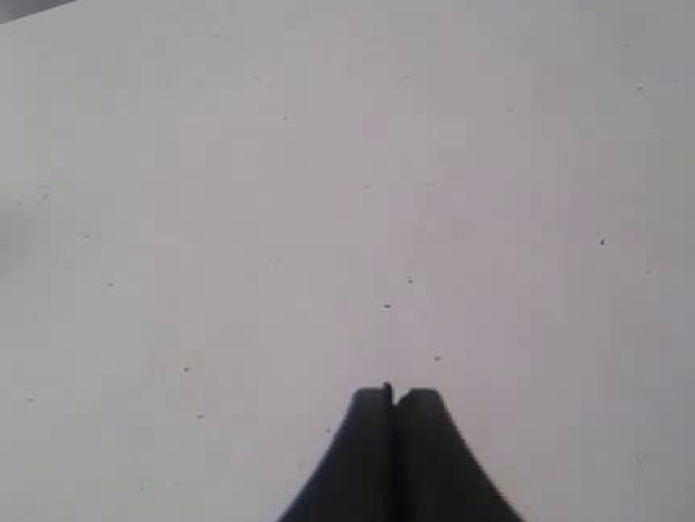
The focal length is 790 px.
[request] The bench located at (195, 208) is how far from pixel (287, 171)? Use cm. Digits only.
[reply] 5.4
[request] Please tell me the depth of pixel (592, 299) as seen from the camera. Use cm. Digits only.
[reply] 30.1
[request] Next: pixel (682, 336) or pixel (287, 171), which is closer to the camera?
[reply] pixel (682, 336)
